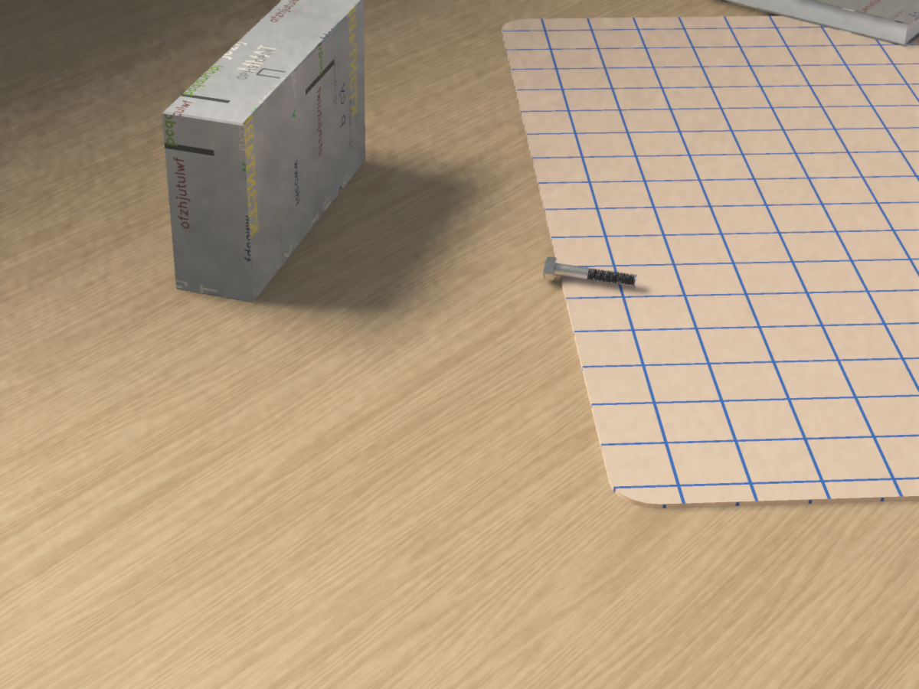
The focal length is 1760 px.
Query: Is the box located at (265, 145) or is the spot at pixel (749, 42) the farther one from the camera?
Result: The spot at pixel (749, 42) is the farther one.
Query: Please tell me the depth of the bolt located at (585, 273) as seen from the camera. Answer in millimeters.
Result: Estimated at 825 millimeters.
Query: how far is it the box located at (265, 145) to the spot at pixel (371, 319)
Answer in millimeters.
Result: Roughly 92 millimeters in a straight line.
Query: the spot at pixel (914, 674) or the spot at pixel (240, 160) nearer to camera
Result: The spot at pixel (914, 674), it seems.
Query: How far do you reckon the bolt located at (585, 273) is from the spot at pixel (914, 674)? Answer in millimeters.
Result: It's about 277 millimeters.
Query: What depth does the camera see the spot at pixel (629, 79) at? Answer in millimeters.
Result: That's 1027 millimeters.
